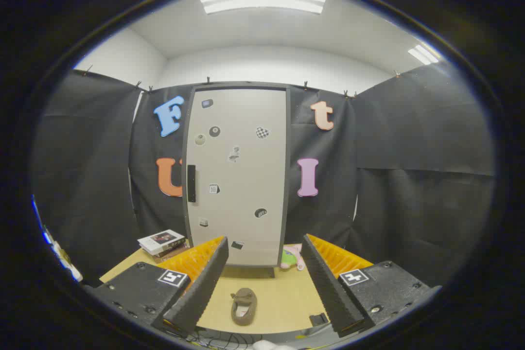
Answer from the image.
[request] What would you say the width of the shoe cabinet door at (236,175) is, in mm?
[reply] About 373 millimetres, judging by the image.
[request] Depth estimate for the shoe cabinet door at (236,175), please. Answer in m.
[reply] Close to 0.555 metres.
